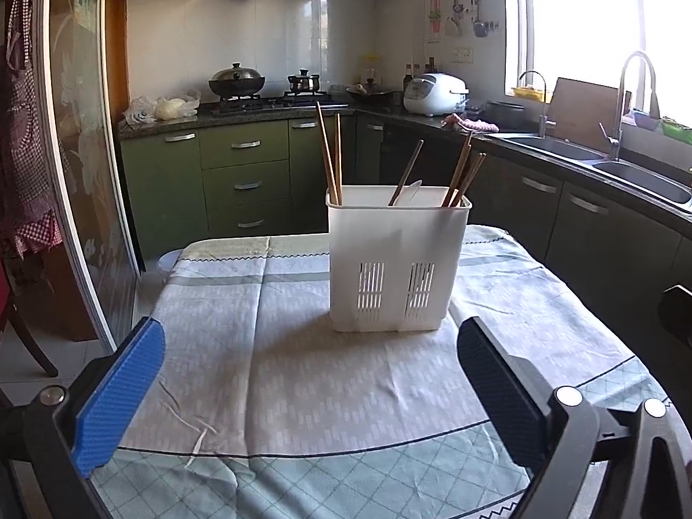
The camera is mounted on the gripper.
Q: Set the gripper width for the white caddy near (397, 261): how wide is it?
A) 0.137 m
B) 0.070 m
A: A)
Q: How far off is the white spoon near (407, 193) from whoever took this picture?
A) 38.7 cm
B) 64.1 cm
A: A)
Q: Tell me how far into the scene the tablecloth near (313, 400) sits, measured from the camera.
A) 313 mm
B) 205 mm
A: A)
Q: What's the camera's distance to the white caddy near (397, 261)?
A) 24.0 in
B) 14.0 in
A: B)
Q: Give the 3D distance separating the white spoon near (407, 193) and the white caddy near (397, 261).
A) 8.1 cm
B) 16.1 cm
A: A)
